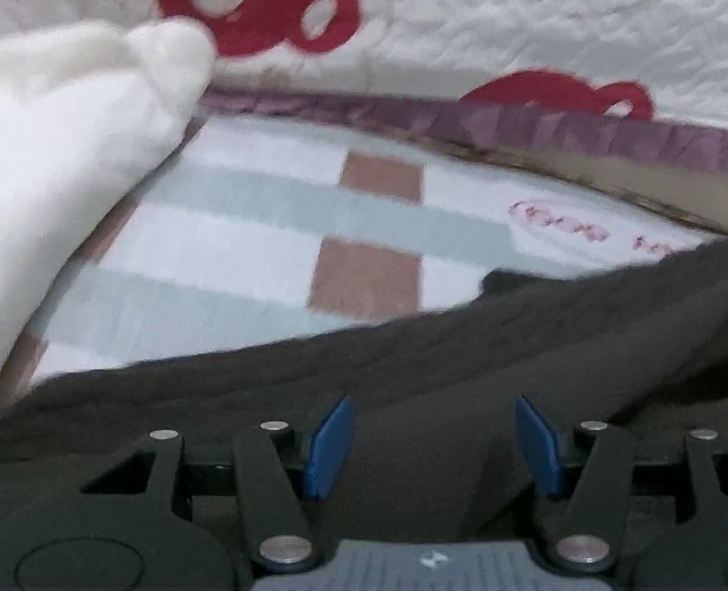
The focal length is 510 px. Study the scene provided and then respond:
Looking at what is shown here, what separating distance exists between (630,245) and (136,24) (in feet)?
1.708

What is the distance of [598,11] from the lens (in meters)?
0.365

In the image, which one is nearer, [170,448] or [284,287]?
[170,448]

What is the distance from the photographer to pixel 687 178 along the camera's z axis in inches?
17.98

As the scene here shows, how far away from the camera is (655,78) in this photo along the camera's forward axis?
1.293ft

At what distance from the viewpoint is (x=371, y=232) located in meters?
0.352

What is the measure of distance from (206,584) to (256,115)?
44.9cm

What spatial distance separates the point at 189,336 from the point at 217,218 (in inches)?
4.02

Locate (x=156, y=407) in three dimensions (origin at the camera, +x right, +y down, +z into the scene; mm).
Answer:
(-86, 45, 195)

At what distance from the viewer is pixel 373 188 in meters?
0.391

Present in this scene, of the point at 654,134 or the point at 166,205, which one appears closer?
the point at 166,205

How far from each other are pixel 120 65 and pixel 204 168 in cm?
10.7

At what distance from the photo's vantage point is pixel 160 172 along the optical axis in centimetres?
35.9

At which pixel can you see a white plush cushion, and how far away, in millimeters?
(11, 191), 219 millimeters

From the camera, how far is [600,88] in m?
0.412

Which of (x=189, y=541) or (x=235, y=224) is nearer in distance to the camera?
(x=189, y=541)

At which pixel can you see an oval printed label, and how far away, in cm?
[587,223], 42.2 cm

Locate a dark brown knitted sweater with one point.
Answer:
(439,381)

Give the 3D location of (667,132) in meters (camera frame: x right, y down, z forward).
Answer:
(0.297, -0.164, 0.425)

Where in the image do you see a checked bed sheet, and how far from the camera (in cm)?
[263, 220], 34.0 cm

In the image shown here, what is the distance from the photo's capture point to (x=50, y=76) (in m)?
0.293
